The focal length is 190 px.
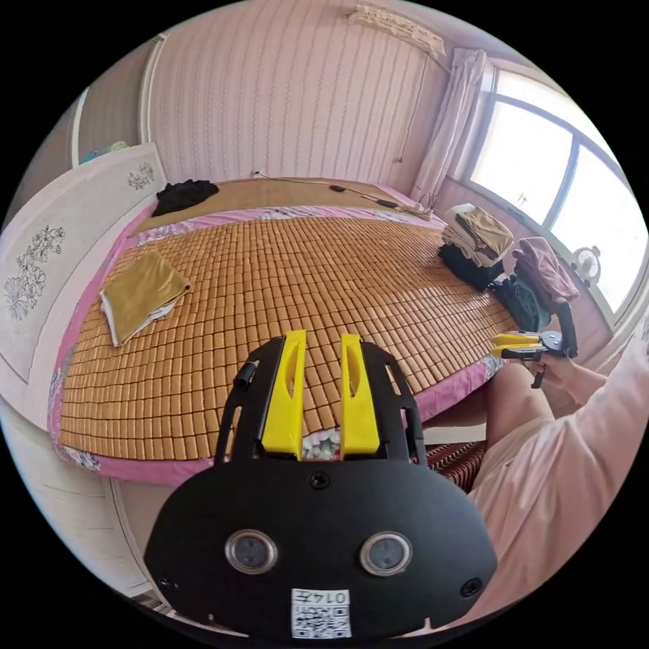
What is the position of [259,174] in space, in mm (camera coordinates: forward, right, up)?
(1290, -607, 1400)

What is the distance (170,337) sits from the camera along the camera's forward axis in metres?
0.354

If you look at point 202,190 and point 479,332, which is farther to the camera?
point 202,190

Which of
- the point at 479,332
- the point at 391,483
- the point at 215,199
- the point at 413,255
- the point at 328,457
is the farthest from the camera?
the point at 215,199

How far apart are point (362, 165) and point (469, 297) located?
5.750 ft

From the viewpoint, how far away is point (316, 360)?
1.240 ft

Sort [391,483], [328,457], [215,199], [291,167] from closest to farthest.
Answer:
[391,483] → [328,457] → [215,199] → [291,167]

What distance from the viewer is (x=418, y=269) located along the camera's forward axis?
66.3 centimetres

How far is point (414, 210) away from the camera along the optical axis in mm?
1146

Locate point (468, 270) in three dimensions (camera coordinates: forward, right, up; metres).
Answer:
(0.664, 0.607, 0.263)

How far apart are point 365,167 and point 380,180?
232mm

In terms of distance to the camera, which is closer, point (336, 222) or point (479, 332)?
point (479, 332)

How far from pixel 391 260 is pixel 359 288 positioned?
24.6 centimetres

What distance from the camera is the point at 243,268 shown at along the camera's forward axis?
0.521m

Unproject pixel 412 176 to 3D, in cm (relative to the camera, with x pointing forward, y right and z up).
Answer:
(159.0, 94.7, 175.1)

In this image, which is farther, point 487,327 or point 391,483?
point 487,327

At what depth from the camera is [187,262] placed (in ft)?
1.695

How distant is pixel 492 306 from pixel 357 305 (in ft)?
2.099

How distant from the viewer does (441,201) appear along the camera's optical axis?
5.020 ft

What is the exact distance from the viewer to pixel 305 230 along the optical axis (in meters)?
0.712

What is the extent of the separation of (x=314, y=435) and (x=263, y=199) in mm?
1209

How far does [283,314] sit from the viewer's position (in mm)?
435

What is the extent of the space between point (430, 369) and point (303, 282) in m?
0.394
